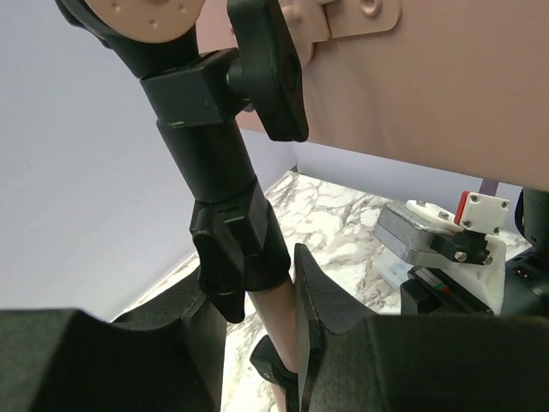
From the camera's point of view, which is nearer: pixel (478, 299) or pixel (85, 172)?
Pixel (478, 299) is nearer the lens.
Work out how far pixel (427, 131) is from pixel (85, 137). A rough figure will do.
About 580 mm, straight-line.
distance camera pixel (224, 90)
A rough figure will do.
Roughly 81 mm from the viewpoint.
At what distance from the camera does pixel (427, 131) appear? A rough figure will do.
Depth: 93 mm.
